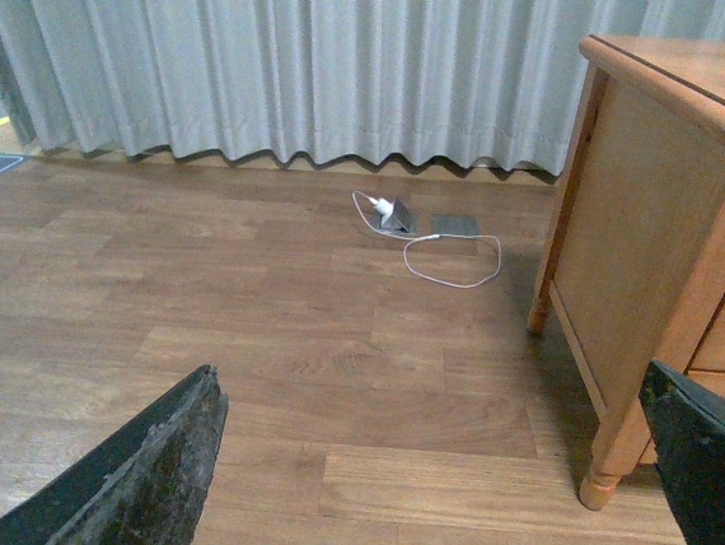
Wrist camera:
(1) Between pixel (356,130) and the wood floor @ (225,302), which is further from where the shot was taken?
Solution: pixel (356,130)
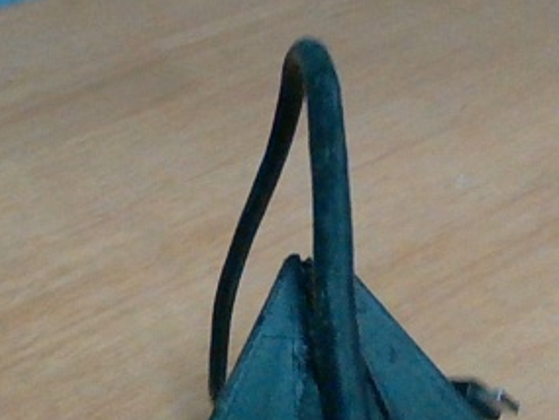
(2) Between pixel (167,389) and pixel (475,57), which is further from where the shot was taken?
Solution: pixel (475,57)
